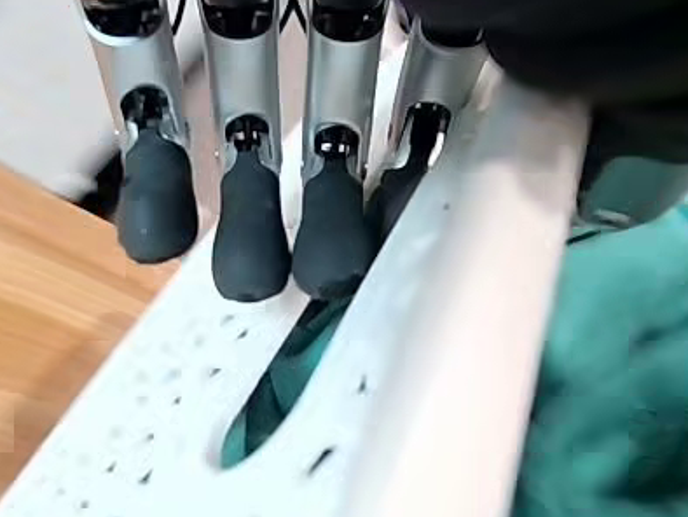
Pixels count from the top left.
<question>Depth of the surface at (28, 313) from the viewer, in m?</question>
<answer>0.298 m.</answer>
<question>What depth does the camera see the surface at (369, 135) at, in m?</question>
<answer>0.123 m.</answer>
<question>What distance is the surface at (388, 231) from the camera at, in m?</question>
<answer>0.111 m.</answer>
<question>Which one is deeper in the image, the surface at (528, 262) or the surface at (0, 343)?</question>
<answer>The surface at (0, 343).</answer>
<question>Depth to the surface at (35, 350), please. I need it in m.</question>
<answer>0.294 m.</answer>
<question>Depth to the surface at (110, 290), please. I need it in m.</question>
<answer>0.339 m.</answer>
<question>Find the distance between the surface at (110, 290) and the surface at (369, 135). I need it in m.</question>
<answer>0.270 m.</answer>
